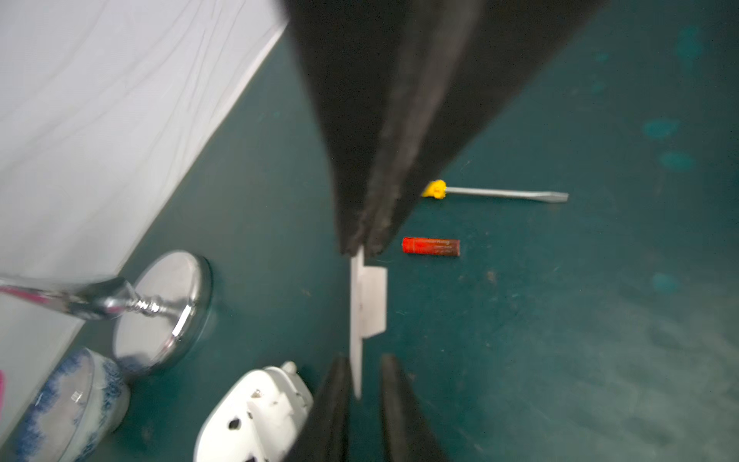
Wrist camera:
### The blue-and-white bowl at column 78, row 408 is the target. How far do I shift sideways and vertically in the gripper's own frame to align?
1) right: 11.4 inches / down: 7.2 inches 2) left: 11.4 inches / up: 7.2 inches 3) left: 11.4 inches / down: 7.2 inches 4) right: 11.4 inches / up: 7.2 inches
3

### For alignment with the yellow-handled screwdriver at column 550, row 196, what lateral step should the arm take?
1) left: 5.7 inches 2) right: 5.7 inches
2

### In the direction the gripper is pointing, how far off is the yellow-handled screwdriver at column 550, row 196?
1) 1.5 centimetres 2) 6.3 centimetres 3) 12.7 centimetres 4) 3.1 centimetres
3

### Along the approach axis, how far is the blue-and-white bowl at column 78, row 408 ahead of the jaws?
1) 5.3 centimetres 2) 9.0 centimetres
2

